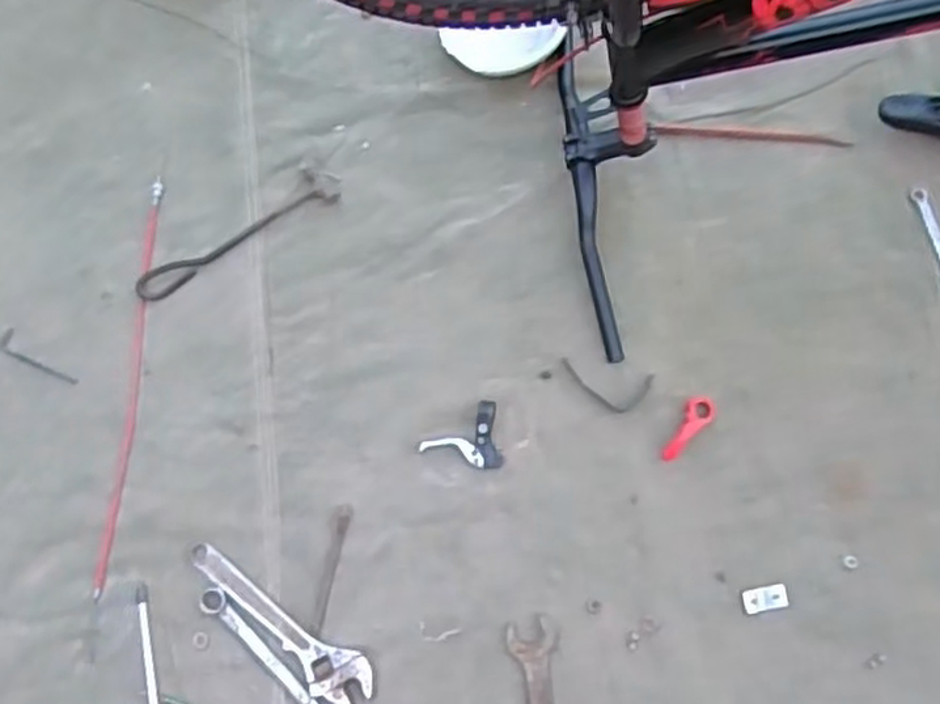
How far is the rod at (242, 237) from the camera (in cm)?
119.9
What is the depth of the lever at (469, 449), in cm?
109.5
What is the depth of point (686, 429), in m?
1.08
